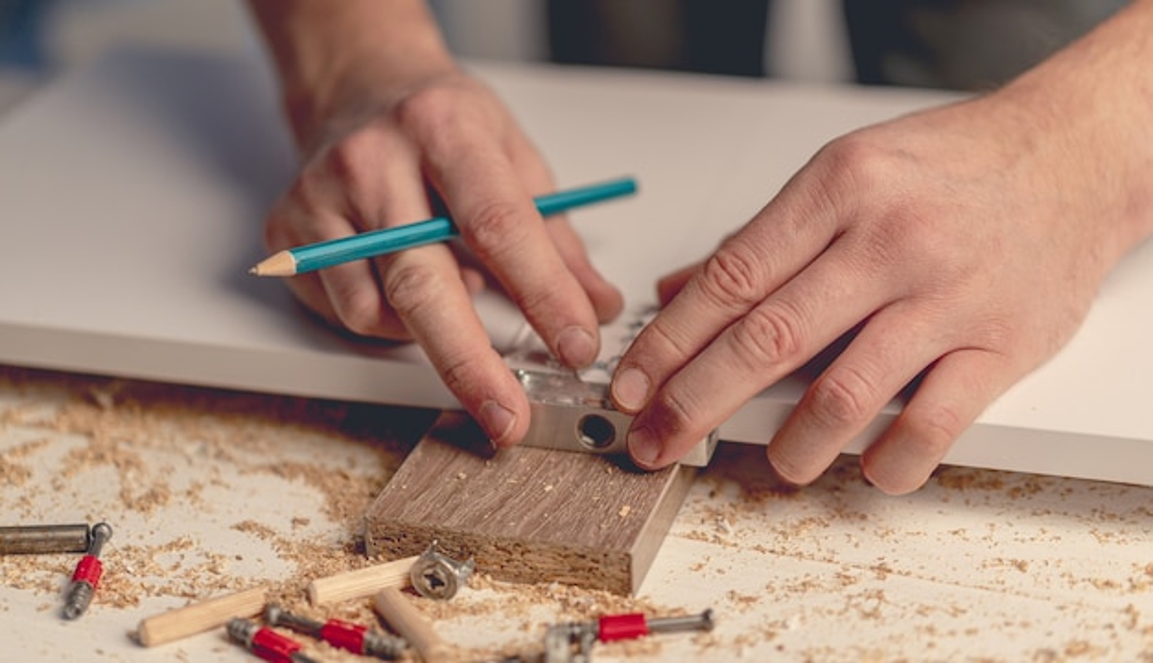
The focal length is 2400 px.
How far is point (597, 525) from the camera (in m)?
0.75
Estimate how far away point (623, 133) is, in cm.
101.4
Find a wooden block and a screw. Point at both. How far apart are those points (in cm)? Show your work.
Wooden block: pixel (527, 509), depth: about 76.2 cm
Screw: pixel (87, 573), depth: about 75.7 cm
Offset in the image plane: about 14.0 cm
Depth offset = 76.2 - 75.7 = 0.5 cm
Straight-line distance = sqrt(offset in the image plane^2 + depth offset^2) = sqrt(14.0^2 + 0.5^2) = 14.0 cm
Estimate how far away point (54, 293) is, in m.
0.88
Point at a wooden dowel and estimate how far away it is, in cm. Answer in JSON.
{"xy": [199, 617], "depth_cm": 73.4}
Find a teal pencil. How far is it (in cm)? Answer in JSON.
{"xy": [419, 232], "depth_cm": 82.8}
